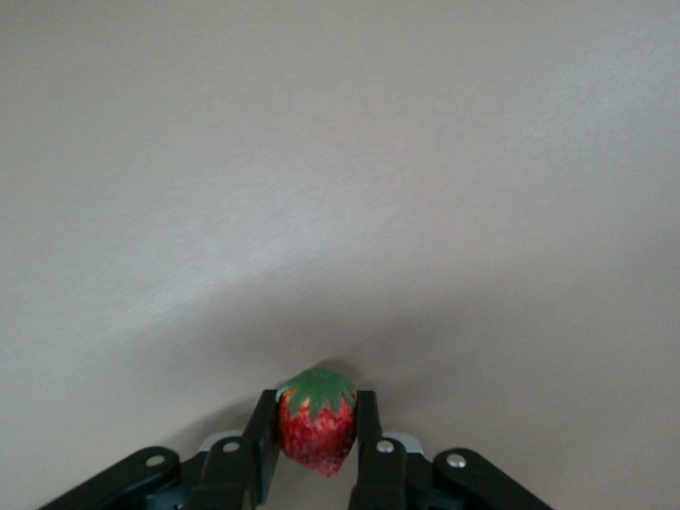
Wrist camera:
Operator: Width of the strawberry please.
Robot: Close to 26mm.
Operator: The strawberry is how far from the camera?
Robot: Its depth is about 131mm.
